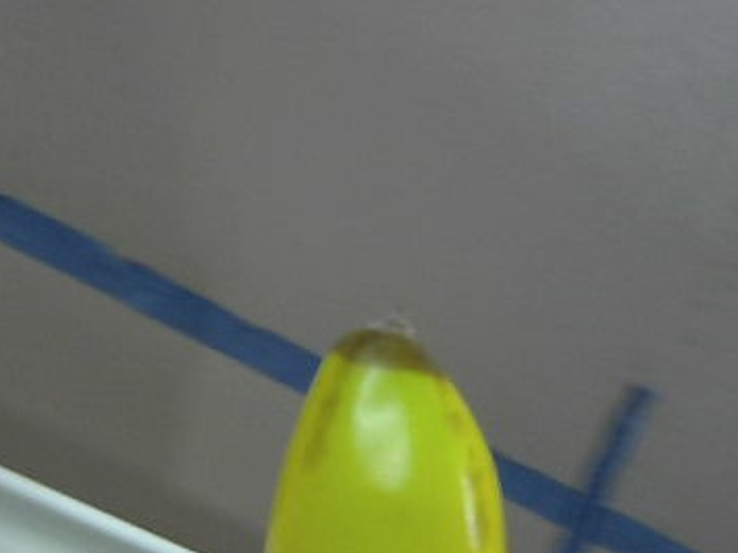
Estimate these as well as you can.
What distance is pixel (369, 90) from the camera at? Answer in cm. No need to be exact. 24 cm, roughly.
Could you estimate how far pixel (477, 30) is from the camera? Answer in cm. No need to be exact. It's roughly 25 cm from the lens.
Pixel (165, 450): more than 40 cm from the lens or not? no
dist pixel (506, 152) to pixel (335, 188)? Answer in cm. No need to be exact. Roughly 5 cm.
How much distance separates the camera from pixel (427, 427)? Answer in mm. The depth is 143 mm.
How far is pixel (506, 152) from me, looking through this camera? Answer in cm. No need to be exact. Approximately 25 cm.
